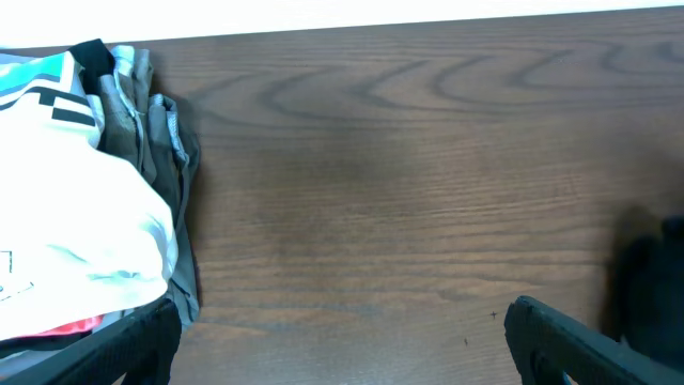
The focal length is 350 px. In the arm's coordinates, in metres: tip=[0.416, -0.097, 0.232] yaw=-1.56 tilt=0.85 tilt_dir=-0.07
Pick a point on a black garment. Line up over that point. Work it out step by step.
Black garment: at (44, 341)
Going straight down, the gripper lands at: (320, 330)
Offset right in the image: about -0.193 m
Offset up in the image: about -0.010 m
Image right, in the arm's axes = (cos(yaw), sin(yaw)) = (cos(-1.56), sin(-1.56)) = (0.011, -1.000)
Image up, in the arm's axes = (-sin(yaw), cos(yaw)) = (1.000, 0.011)
Move = offset right * image right + offset up * image up = -0.193 * (0.011, -1.000) + (-0.010) * (1.000, 0.011) = (-0.012, 0.193) m
New position = tip + move = (0.416, -0.097) + (-0.012, 0.193) = (0.404, 0.096) m
Distance to move = sqrt((-0.012)^2 + 0.193^2) = 0.193 m
Lined up before moving (within 0.02 m)? 0.193 >= 0.02, so no
